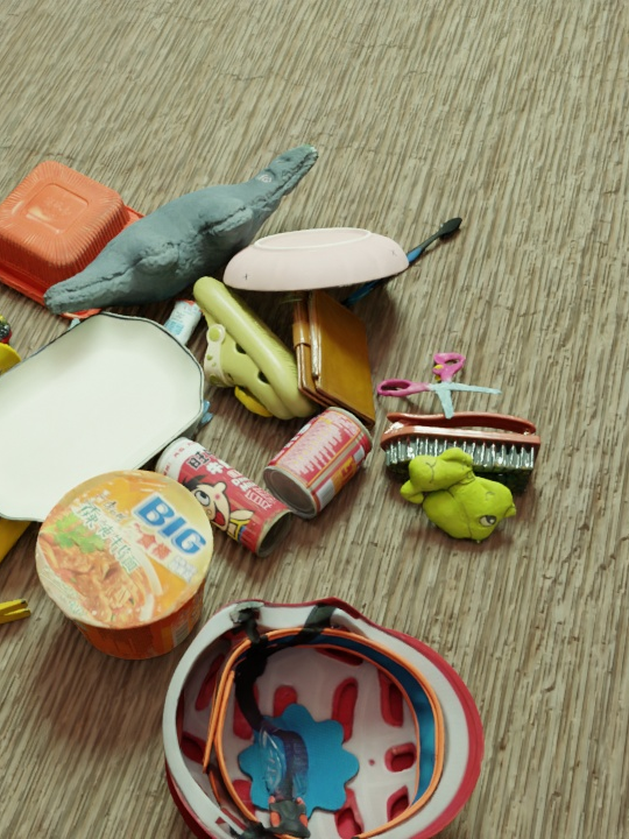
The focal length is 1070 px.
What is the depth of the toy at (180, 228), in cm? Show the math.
Opposite edges: (53, 313), (317, 155)
Real size across the view ≈ 32.9 cm
Size in pixels = √((317 − 53)² + (313 − 155)²) = 308 px
Depth = focal length × real size ÷ size in pixels = 1070 × 32.9 ÷ 308 = 114.3 cm
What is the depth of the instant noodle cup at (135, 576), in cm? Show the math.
Opposite edges: (124, 470), (124, 659)
Real size across the view ≈ 16.7 cm
Size in pixels = 659 − 470 = 189 px
Depth = focal length × real size ÷ size in pixels = 1070 × 16.7 ÷ 189 = 94.5 cm
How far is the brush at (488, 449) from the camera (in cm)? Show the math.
Opposite edges: (379, 439), (537, 456)
Real size across the view ≈ 15.2 cm
Size in pixels = √((537 − 379)² + (456 − 439)²) = 159 px
Depth = focal length × real size ÷ size in pixels = 1070 × 15.2 ÷ 159 = 102.3 cm
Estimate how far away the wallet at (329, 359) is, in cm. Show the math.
Opposite edges: (302, 293), (371, 428)
Real size across the view ≈ 15.2 cm
Size in pixels = √((371 − 302)² + (428 − 293)²) = 152 px
Depth = focal length × real size ÷ size in pixels = 1070 × 15.2 ÷ 152 = 107.0 cm
